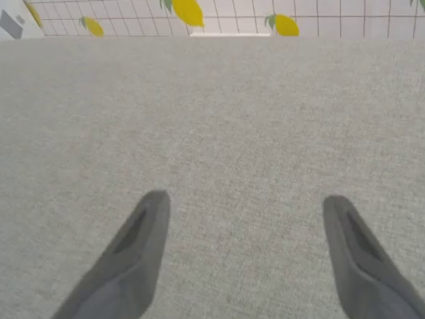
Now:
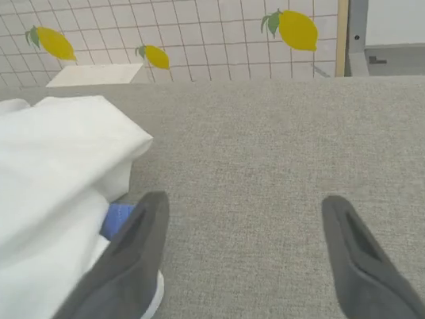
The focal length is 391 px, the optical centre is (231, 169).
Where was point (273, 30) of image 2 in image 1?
[424, 3]
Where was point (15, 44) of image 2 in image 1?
[148, 7]
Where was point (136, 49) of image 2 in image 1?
[266, 18]
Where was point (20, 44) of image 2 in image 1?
[153, 8]
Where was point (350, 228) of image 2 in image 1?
on the gripper
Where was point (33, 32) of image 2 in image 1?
out of view
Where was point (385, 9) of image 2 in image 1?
out of view
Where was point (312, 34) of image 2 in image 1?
out of view
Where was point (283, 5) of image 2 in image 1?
out of view
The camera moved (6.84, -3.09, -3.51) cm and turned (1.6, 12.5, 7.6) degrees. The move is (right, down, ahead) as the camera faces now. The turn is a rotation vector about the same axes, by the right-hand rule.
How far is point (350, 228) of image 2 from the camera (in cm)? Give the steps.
In image 1: it moves with the camera, so can't triangulate
Depth ≈ 9.7 cm
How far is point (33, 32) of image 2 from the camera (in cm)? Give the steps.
In image 1: out of view, so can't triangulate
Depth ≈ 96.9 cm
